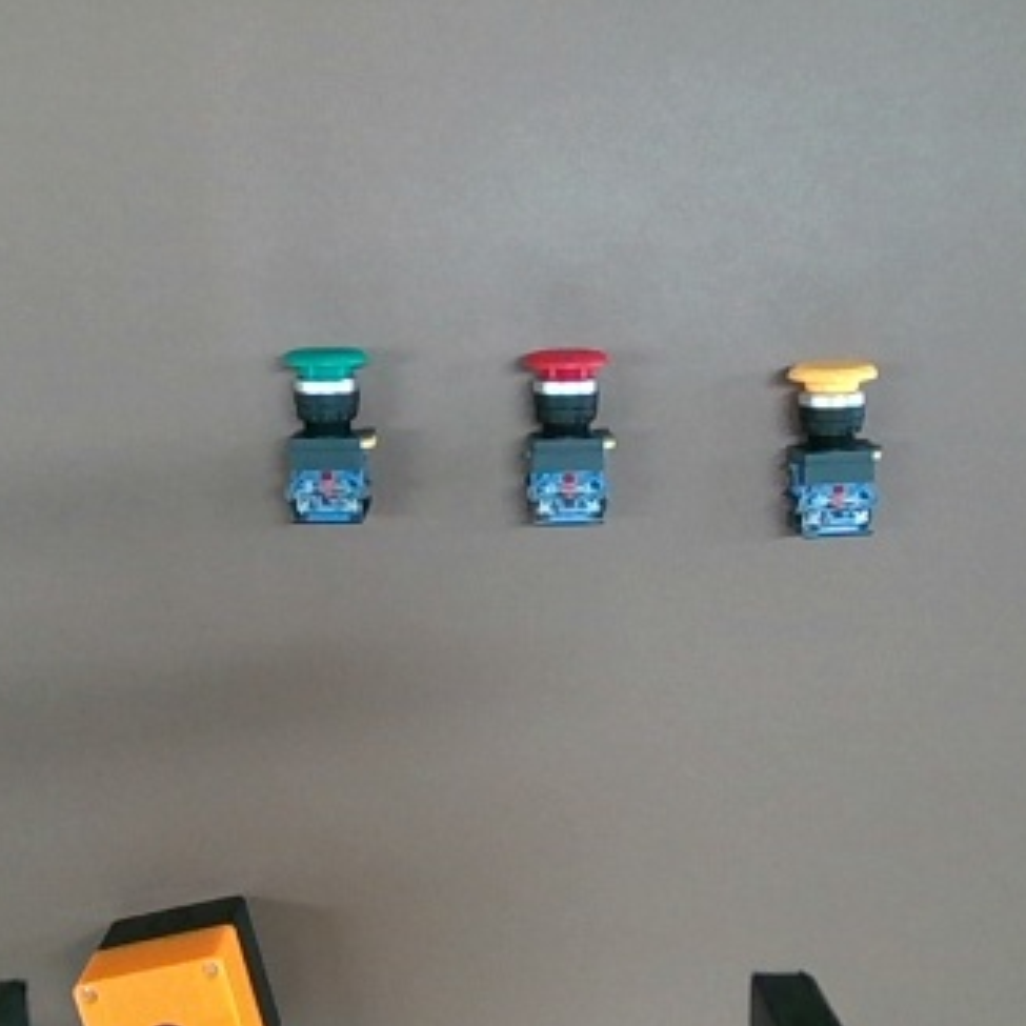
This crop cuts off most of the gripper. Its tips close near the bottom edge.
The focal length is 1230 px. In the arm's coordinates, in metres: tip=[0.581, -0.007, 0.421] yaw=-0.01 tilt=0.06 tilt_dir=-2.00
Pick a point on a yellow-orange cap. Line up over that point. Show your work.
Yellow-orange cap: pixel (831, 377)
Going straight down, the gripper lands at: (462, 527)
Gap right in the picture ≈ 0.165 m
Gap up in the picture ≈ 0.069 m
Picture right, in the arm's axes = (cos(yaw), sin(yaw)) = (cos(-0.01), sin(-0.01)) = (1.000, -0.010)
Picture up, in the arm's axes = (-sin(yaw), cos(yaw)) = (0.010, 1.000)
Move = gap right × picture right + gap up × picture up = 0.165 × (1.000, -0.010) + 0.069 × (0.010, 1.000) = (0.166, 0.067) m
Target = tip + move = (0.581, -0.007) + (0.166, 0.067) = (0.747, 0.060) m
Length of the move = √(0.166² + 0.067²) = 0.179 m
Already lined up (within 0.02 m)? 0.179 ≥ 0.02, so no
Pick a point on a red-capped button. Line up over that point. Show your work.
Red-capped button: pixel (550, 361)
Going straight down, the gripper lands at: (462, 527)
Gap right in the picture ≈ 0.041 m
Gap up in the picture ≈ 0.077 m
Picture right, in the arm's axes = (cos(yaw), sin(yaw)) = (cos(-0.01), sin(-0.01)) = (1.000, -0.010)
Picture up, in the arm's axes = (-sin(yaw), cos(yaw)) = (0.010, 1.000)
Move = gap right × picture right + gap up × picture up = 0.041 × (1.000, -0.010) + 0.077 × (0.010, 1.000) = (0.042, 0.077) m
Target = tip + move = (0.581, -0.007) + (0.042, 0.077) = (0.623, 0.070) m
Length of the move = √(0.042² + 0.077²) = 0.088 m
Already lined up (within 0.02 m)? 0.088 ≥ 0.02, so no
